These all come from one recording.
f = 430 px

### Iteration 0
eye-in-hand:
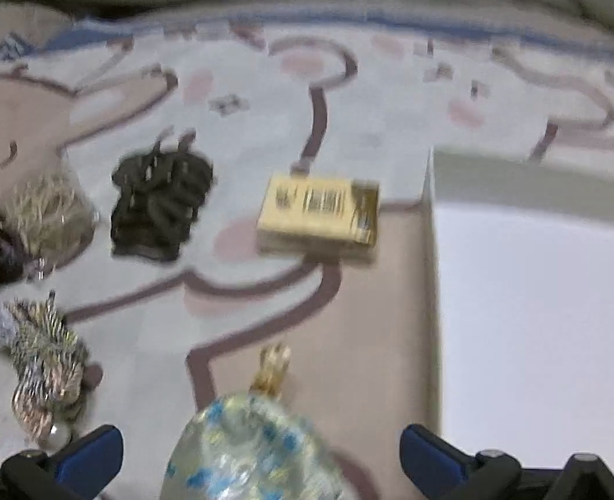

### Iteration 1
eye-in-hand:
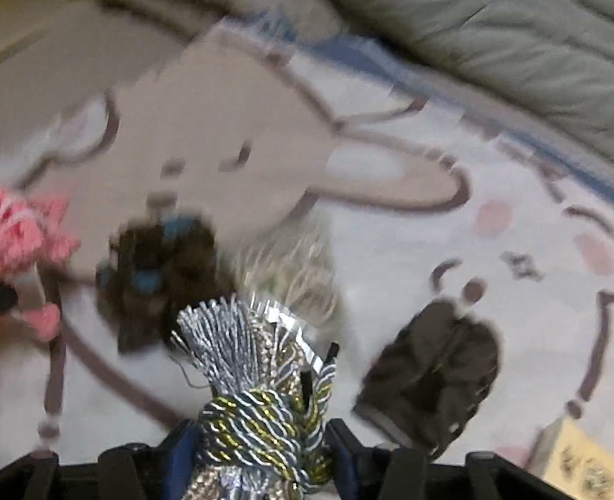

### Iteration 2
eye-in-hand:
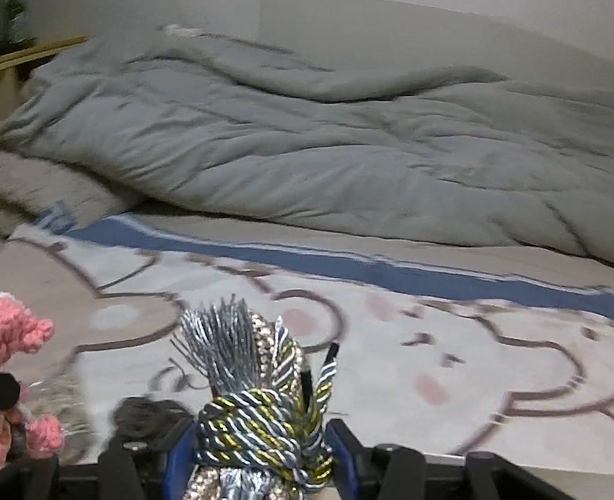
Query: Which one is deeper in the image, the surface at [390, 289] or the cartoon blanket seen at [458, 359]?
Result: The surface at [390, 289].
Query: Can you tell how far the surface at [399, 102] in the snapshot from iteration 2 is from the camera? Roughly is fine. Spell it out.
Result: Ninety-five centimetres.
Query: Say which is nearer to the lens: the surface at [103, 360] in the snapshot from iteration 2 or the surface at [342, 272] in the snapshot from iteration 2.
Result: The surface at [103, 360] in the snapshot from iteration 2.
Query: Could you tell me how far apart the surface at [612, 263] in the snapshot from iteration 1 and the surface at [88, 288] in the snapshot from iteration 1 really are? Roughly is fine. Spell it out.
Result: Forty-three centimetres.
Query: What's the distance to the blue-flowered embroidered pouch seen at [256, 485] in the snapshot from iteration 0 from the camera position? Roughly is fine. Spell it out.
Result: Seventeen centimetres.
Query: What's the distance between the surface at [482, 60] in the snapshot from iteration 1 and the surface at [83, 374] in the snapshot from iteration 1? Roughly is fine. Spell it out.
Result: Fifty-eight centimetres.
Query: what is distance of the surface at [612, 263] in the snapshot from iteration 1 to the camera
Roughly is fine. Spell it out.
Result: Thirty-two centimetres.
